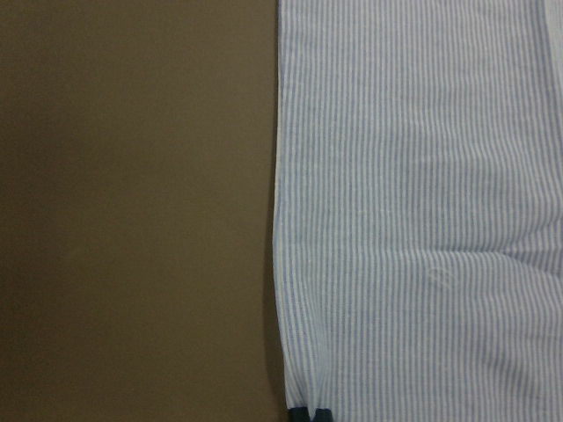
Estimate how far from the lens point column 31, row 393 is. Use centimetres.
14.9 cm.

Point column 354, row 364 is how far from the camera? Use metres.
0.165 m.

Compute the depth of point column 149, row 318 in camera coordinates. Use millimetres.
159 mm.

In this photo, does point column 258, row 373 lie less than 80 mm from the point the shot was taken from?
Nope.

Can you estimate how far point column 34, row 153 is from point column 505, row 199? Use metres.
0.202 m.

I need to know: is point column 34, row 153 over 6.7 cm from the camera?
Yep.

